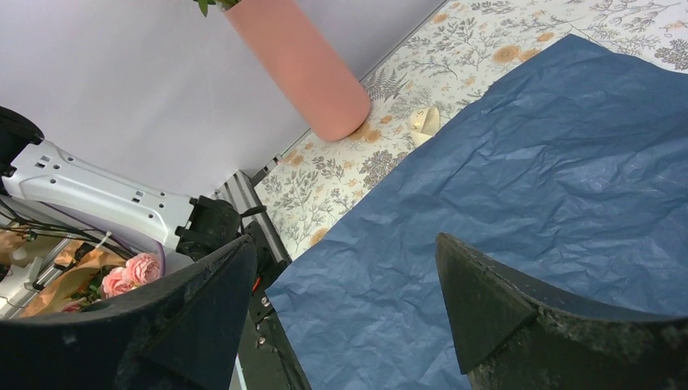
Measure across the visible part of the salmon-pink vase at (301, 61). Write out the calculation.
Physical span ≈ 10.5 cm
Edges: (275, 82), (326, 42)
Span in pixels = √((326 − 275)² + (82 − 42)²) = 65 px
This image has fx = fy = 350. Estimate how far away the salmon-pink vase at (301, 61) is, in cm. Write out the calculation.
Depth = focal length × physical span / span in pixels = 350 × 10.5 / 65 = 56.5 cm
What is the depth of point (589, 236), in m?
0.327
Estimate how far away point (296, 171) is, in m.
0.676
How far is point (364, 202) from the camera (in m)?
0.496
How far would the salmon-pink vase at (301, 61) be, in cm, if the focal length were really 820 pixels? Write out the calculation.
Depth = focal length × physical span / span in pixels = 820 × 10.5 / 65 = 132.5 cm
